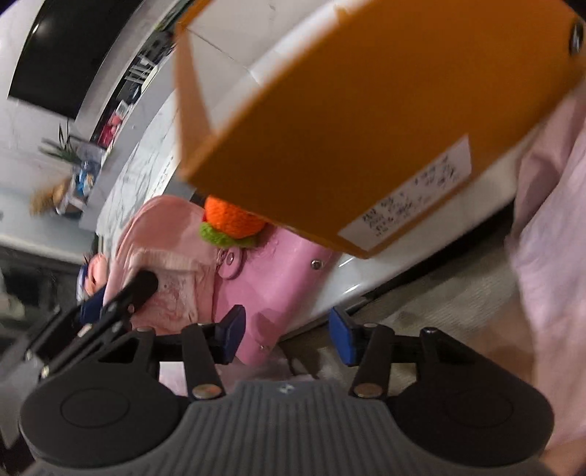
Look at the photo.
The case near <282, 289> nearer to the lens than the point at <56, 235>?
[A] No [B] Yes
[B]
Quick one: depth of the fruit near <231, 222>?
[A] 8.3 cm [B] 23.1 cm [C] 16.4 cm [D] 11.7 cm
[C]
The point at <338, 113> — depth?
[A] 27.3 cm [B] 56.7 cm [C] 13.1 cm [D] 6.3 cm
[D]
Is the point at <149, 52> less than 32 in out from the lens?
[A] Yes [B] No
[B]
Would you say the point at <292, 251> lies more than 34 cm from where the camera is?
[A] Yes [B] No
[B]
